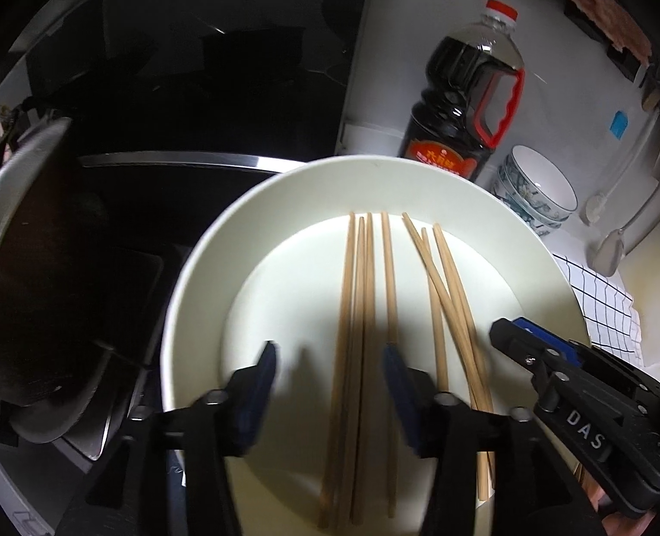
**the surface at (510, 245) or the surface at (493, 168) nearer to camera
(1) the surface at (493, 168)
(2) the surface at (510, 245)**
(2) the surface at (510, 245)

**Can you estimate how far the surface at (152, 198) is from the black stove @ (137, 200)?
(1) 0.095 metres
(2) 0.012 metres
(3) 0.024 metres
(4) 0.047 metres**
(3) 0.024 metres

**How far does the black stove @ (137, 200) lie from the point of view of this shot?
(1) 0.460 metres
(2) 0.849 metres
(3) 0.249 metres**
(3) 0.249 metres

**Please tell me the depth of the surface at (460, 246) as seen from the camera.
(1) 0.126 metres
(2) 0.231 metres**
(2) 0.231 metres

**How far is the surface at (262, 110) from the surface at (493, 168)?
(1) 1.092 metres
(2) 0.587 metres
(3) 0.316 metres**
(3) 0.316 metres

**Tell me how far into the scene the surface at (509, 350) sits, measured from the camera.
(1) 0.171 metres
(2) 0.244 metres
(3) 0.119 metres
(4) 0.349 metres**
(3) 0.119 metres

